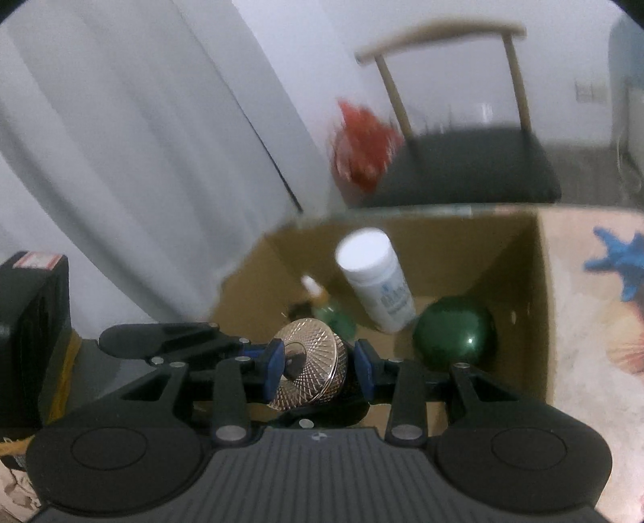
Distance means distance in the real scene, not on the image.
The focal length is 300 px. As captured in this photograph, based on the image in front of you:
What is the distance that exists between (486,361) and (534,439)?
0.218 meters

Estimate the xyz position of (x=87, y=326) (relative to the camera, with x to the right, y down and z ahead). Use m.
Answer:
(-0.771, 0.169, 0.773)

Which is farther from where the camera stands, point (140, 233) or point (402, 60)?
point (402, 60)

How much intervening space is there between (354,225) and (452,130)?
60.3 cm

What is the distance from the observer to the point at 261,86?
3.300 feet

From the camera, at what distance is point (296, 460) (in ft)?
0.161

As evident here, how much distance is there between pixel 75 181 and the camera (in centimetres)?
66.2

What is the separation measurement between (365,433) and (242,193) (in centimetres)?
134.3

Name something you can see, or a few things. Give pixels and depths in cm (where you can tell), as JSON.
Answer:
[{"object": "blue patterned tablecloth", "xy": [591, 289]}, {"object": "green ball", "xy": [453, 334], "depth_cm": 22.8}]

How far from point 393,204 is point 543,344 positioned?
46.3 cm

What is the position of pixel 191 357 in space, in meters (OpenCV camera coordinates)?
(-0.074, 0.047, 0.159)

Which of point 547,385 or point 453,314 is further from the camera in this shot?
point 453,314

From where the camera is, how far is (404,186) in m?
0.598

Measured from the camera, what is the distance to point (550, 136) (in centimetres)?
102.2

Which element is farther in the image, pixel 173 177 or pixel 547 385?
pixel 173 177

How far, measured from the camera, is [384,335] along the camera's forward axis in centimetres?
31.8

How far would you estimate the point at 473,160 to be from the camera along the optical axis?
21.55 inches

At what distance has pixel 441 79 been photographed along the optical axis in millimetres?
1152
